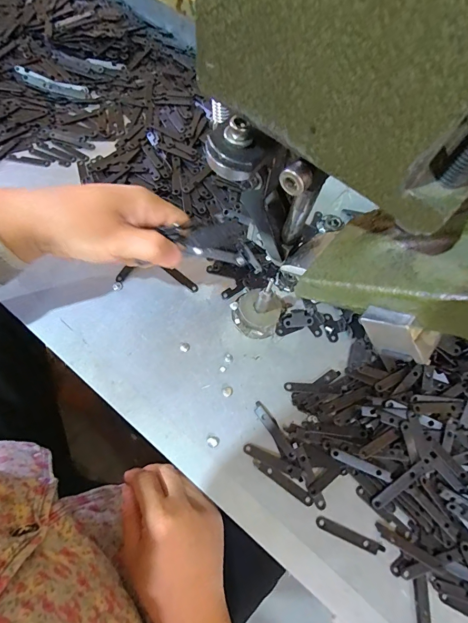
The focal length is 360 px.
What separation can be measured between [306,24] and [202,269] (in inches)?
10.90

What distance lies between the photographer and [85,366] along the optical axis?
0.320 m

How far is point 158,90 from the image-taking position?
0.443 metres

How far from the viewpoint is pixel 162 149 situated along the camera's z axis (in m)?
0.402

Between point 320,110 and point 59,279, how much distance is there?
12.54 inches

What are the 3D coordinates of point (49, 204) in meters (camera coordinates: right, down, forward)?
(-0.124, -0.072, 0.238)

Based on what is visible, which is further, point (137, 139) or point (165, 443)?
point (137, 139)

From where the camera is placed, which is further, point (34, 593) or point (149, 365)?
point (149, 365)

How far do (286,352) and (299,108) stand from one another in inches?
10.09

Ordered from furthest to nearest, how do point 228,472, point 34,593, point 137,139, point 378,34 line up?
point 137,139 > point 228,472 > point 34,593 > point 378,34

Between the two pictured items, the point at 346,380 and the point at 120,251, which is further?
the point at 346,380

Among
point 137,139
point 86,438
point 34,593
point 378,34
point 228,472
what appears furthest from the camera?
point 86,438

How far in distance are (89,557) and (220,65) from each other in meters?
0.327

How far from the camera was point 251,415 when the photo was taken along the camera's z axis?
0.316 metres

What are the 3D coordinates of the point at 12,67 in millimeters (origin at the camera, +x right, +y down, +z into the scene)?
(-274, -302, 431)

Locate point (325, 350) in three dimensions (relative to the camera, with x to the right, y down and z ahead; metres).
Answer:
(0.086, 0.037, 0.342)

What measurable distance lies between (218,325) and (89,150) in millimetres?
260

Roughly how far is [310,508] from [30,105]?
0.523m

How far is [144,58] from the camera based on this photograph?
1.504ft

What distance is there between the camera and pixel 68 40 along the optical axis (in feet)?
1.462

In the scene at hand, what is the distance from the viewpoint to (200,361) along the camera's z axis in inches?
12.94

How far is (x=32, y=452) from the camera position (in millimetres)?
388

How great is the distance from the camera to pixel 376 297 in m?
0.141
